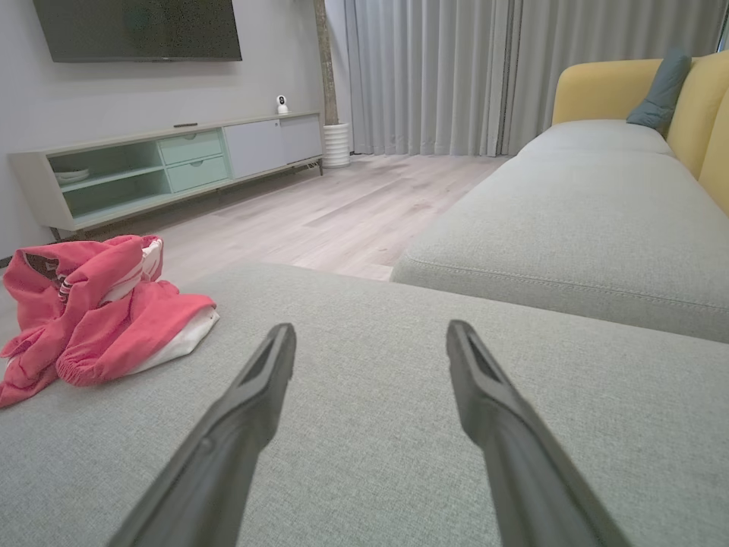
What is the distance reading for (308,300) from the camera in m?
0.450

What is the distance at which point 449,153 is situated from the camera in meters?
3.781

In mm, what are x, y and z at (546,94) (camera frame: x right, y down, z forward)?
(1518, -1491, 3206)

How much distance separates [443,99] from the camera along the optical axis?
3620 mm

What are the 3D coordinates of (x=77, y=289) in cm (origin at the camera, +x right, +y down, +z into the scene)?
(-26.9, 1.5, 34.3)

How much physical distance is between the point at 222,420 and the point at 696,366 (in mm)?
370

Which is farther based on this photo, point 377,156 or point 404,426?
point 377,156

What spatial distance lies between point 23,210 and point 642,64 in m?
3.400

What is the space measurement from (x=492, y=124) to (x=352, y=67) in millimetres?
1558

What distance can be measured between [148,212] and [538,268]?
2.650 metres

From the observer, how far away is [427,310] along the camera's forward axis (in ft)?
1.327

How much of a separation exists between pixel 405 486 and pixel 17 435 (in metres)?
0.323

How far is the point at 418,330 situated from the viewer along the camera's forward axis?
36.2 cm

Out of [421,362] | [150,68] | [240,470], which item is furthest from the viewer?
[150,68]

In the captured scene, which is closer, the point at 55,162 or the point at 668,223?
the point at 668,223

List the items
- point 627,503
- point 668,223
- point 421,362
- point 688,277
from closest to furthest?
point 627,503
point 421,362
point 688,277
point 668,223

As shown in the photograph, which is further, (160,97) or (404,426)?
(160,97)

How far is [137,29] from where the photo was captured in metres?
2.119

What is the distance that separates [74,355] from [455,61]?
12.607 ft

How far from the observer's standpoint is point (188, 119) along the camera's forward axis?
256.9cm

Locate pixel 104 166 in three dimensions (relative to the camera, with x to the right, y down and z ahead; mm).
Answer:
(-1377, -565, 1996)

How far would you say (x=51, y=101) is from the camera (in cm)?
189.8

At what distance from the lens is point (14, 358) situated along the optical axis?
0.341 metres
